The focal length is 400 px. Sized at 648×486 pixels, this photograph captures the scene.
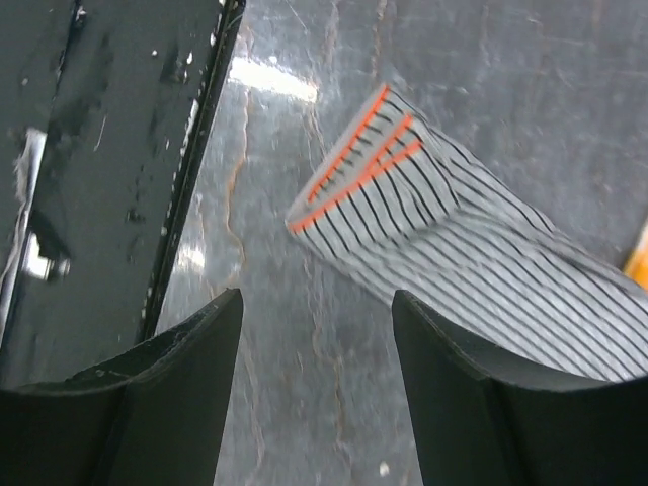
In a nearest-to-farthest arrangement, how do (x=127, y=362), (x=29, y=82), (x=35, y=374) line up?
(x=127, y=362) < (x=29, y=82) < (x=35, y=374)

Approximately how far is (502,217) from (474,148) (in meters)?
0.04

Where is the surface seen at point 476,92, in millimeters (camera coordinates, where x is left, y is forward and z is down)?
(-84, 214, -82)

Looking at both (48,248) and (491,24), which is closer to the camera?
(48,248)

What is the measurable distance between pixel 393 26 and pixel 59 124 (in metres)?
0.17

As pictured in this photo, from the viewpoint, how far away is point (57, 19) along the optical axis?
6.84 inches

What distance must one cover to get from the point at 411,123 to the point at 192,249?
131 mm

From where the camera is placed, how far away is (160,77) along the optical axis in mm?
187

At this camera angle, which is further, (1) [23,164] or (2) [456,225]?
(2) [456,225]

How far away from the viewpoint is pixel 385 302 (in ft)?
0.73

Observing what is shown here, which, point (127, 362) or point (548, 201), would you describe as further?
point (548, 201)

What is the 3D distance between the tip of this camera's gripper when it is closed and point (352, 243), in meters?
0.07

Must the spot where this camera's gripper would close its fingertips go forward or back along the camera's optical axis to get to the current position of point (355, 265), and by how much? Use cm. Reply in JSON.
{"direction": "forward", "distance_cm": 6.7}

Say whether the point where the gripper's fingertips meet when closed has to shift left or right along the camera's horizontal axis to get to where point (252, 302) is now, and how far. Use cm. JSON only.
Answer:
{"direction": "left", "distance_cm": 3.5}

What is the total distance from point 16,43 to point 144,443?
7.54 inches

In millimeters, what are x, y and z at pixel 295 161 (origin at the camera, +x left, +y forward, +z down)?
(14, 204, -42)

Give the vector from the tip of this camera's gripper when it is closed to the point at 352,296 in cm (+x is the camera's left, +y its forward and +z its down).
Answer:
(-1.9, 7.1, 0.8)

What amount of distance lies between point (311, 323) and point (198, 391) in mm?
125

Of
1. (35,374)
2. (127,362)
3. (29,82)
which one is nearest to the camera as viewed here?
(127,362)

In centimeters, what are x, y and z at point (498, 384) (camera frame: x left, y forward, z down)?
(-2.8, 6.3, 2.2)

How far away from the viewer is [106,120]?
185 mm

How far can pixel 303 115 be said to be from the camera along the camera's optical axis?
20.1 centimetres

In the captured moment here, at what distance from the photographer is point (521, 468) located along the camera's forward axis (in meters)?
0.06

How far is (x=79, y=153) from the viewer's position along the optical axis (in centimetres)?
18.5

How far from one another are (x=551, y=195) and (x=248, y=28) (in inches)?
7.50

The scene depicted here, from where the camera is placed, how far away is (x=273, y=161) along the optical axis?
202 mm

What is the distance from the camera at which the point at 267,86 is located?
196 millimetres
